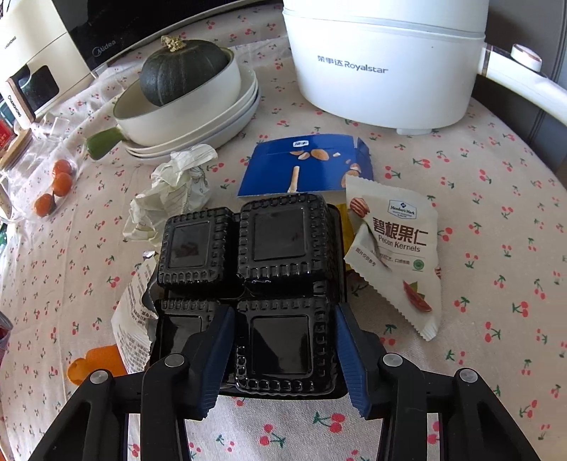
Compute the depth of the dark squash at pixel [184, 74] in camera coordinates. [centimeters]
approx. 20.1 cm
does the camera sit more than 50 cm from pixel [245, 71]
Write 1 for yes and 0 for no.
0
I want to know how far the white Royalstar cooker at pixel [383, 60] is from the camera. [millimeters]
approx. 160 mm
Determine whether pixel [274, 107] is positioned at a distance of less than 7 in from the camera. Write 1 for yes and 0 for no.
0
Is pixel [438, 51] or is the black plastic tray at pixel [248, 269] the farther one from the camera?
pixel [438, 51]
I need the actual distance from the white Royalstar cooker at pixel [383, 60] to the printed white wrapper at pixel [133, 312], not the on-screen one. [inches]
approx. 10.1 in
